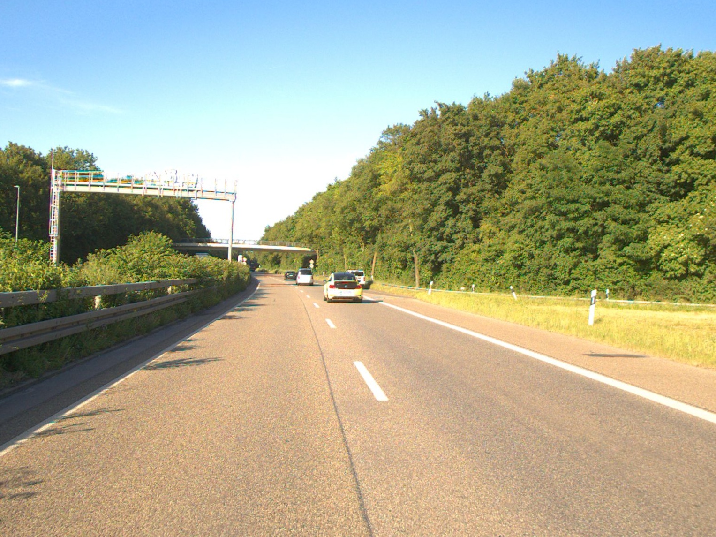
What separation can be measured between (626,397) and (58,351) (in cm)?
818

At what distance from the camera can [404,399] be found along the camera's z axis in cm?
928

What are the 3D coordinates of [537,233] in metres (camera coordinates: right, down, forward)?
(11.72, -2.16, 49.87)

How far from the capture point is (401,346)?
16082mm

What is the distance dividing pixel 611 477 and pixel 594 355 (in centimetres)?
938

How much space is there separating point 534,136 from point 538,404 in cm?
4935

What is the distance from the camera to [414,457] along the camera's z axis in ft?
20.9

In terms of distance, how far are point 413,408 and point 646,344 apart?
9.44 metres

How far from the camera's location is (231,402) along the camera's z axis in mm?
8911

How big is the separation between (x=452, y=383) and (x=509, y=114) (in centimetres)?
5297

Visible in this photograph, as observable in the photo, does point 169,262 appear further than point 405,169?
No

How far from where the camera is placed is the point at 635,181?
4388 centimetres

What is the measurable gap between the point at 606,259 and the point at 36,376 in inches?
1569

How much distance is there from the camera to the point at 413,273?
71618mm

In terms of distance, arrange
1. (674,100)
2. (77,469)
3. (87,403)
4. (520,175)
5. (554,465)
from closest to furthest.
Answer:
(77,469)
(554,465)
(87,403)
(674,100)
(520,175)

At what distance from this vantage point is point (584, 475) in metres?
5.94

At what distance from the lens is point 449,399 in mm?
9382

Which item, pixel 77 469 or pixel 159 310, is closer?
pixel 77 469

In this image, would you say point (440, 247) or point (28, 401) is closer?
point (28, 401)

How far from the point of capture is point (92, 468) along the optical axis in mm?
5817

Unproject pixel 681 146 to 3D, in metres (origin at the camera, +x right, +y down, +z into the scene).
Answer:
(17.28, -6.21, 40.85)

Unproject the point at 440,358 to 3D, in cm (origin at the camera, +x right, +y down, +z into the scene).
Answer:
(150, 156, 1385)

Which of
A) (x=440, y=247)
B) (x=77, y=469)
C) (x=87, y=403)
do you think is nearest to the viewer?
(x=77, y=469)
